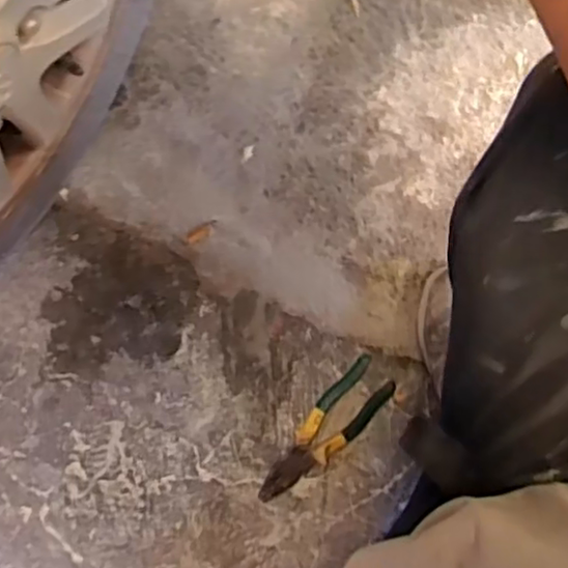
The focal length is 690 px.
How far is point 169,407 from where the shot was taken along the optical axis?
0.774 meters

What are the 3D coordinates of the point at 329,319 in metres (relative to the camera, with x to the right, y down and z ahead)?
(0.053, 0.042, 0.798)

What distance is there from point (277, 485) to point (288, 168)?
36.1 cm

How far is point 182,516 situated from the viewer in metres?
0.774

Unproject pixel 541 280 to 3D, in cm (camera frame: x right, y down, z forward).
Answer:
(15.9, -0.2, 42.1)

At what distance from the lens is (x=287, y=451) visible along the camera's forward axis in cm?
78.4

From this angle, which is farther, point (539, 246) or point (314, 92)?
point (314, 92)

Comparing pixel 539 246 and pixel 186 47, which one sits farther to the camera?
pixel 186 47

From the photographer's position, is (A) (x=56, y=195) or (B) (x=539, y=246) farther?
(A) (x=56, y=195)

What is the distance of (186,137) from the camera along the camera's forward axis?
787 mm

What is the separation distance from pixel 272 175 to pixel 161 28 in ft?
0.690

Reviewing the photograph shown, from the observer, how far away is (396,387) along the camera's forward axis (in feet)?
2.629

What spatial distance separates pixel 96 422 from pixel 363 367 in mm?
306

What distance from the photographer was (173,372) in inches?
30.50

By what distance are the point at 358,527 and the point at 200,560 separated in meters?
0.184

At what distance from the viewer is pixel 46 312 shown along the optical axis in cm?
76.9

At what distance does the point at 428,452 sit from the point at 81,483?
0.436m

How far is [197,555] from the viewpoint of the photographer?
773mm

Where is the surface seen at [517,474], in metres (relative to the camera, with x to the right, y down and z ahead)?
(0.154, 0.125, 0.447)

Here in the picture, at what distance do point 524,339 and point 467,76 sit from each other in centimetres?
48.9

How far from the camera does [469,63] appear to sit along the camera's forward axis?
828 mm
